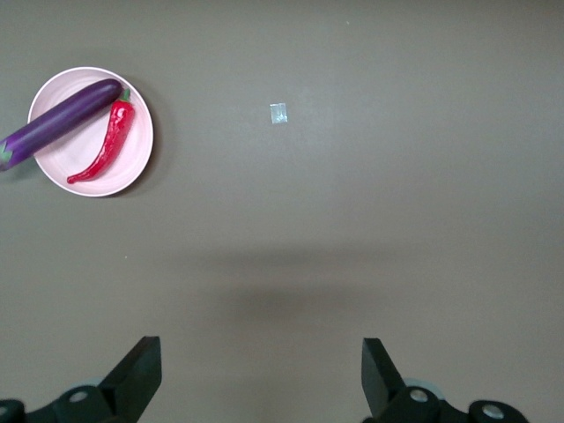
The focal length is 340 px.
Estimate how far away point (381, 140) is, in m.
0.541
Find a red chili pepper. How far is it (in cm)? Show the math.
Location: (122, 114)
Edges: (84, 179), (131, 103)
Apparent span = √((131 − 84)² + (179 − 103)²) = 89 px
Real span ≈ 14.4 cm
Distance = focal length × real span / apparent span = 340 × 14.4 / 89 = 55.0 cm
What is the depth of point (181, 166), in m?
0.555
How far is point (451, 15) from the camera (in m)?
0.516
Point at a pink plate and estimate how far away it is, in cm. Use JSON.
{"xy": [73, 152], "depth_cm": 55.3}
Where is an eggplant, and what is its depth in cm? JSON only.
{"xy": [83, 105], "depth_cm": 51.0}
